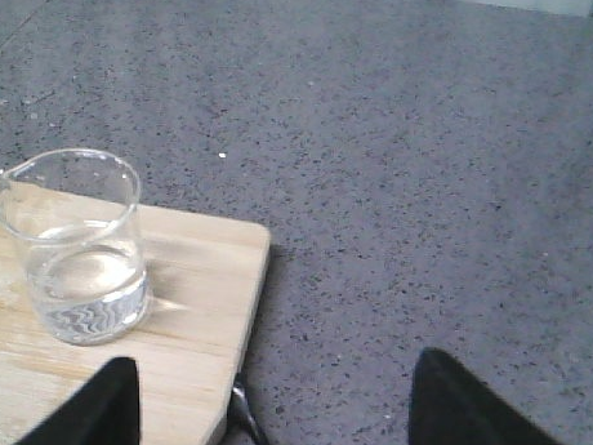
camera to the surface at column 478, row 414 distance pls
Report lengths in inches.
3.5 inches.
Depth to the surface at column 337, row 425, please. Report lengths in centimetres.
24.5 centimetres.
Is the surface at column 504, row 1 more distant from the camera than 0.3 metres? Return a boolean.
True
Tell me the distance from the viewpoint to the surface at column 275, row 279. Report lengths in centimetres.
29.7 centimetres.
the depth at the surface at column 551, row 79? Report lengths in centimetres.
45.6 centimetres.
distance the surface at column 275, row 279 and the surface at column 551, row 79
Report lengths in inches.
11.0 inches.
